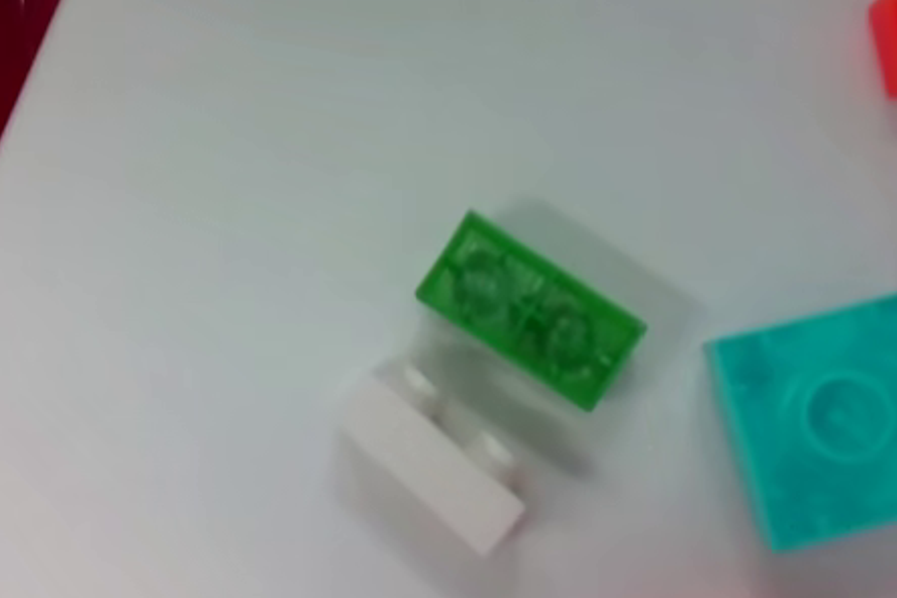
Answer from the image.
Looking at this picture, how long is the green block seen at 489,285?
Answer: 3 centimetres
Let me know whether the green block seen at 489,285 exceeds 3 centimetres in width.
Answer: nope
What's the z-distance of the blue block seen at 843,409 from the camera?
Answer: 18 centimetres
